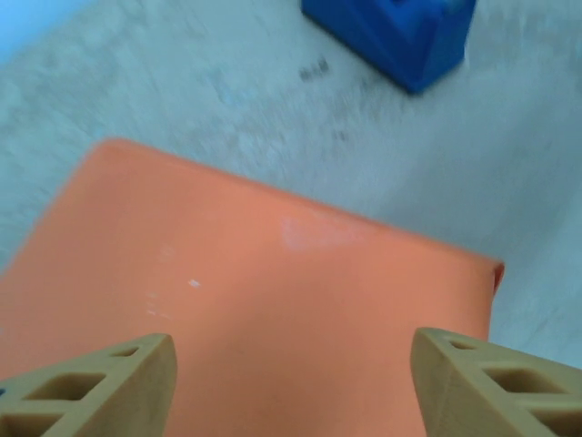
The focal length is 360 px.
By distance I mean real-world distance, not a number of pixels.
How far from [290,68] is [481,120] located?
165 mm

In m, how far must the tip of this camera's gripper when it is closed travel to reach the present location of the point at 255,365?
0.06

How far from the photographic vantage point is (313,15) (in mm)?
330

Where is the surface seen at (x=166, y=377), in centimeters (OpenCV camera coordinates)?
(-3.1, 4.1, 8.9)

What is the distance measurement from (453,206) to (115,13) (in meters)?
0.38

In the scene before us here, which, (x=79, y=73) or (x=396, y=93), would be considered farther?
(x=79, y=73)

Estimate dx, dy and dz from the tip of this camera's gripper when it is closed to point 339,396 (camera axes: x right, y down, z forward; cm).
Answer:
(2.0, 3.7, 4.5)

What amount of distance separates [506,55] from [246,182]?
27.1cm

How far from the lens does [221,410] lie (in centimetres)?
14.1

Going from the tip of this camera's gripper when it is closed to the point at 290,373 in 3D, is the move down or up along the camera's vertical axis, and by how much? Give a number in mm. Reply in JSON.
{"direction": "down", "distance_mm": 30}

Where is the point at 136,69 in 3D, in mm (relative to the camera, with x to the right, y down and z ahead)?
(-142, -138, 333)

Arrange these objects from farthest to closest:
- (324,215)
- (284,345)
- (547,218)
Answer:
(547,218)
(324,215)
(284,345)

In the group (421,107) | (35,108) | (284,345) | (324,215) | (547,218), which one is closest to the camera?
(284,345)

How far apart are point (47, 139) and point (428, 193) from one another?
0.32m

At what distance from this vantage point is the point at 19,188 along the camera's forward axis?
0.29 meters

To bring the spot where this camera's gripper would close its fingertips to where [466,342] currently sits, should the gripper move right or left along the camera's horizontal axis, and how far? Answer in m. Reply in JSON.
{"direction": "right", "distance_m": 0.040}

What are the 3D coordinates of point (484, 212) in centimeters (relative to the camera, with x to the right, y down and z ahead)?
(13.7, -0.2, 24.5)

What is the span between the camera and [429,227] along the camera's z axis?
0.24 m

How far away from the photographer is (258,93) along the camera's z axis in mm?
307

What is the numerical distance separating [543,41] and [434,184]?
0.18 metres

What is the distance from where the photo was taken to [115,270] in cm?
16.9

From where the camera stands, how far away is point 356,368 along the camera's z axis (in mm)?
143

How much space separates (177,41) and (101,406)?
0.36 metres

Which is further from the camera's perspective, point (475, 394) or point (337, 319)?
point (337, 319)

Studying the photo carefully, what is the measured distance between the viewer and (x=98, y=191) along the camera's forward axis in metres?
0.19

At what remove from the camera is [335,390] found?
14.0 cm
